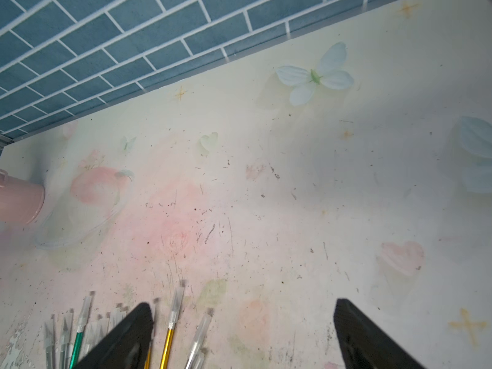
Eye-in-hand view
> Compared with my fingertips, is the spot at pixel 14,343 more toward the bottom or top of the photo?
bottom
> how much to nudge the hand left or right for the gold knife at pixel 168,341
left 94 mm
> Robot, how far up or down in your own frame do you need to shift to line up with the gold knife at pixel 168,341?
down 202 mm
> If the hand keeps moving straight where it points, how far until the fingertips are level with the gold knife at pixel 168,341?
100 mm
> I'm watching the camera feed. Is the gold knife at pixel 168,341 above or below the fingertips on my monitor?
below
